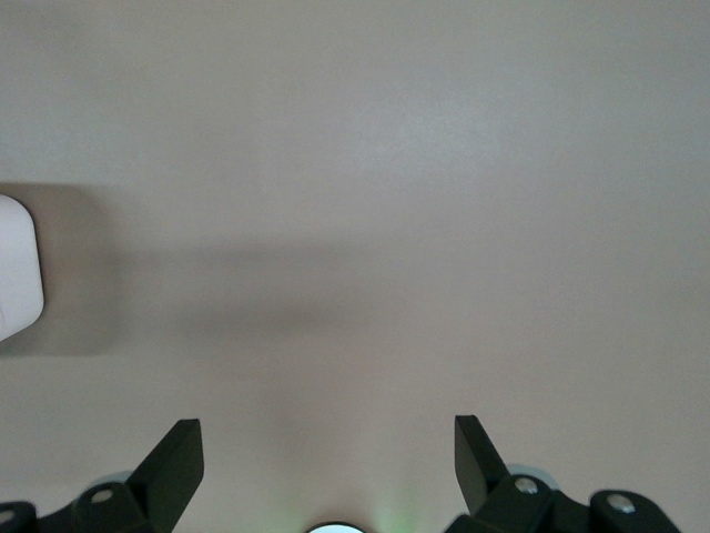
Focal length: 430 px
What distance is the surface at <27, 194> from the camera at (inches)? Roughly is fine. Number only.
24
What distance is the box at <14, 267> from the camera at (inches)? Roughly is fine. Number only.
22
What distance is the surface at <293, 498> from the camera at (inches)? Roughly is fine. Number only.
28
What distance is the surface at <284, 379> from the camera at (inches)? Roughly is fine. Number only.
26
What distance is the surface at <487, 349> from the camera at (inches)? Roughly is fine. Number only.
25
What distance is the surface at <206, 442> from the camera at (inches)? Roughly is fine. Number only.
27
